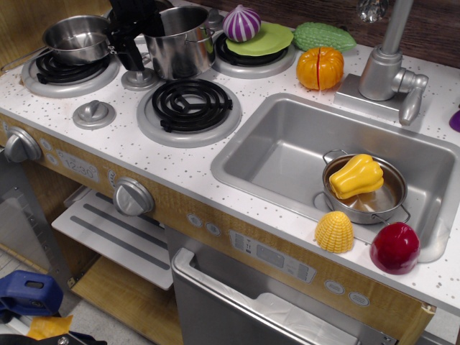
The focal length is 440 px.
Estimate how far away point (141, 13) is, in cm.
52.0
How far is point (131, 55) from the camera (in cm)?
54.3
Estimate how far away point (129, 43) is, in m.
0.533
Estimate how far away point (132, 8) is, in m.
0.520
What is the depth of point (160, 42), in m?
0.592
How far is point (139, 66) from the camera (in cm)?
55.7
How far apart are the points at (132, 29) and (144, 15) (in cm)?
3.5
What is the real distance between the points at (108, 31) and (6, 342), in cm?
36.9
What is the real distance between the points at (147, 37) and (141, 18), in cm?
7.2
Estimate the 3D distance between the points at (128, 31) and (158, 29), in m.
0.046
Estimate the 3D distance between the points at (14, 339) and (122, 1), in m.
0.399
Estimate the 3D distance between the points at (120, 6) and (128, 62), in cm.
7.1
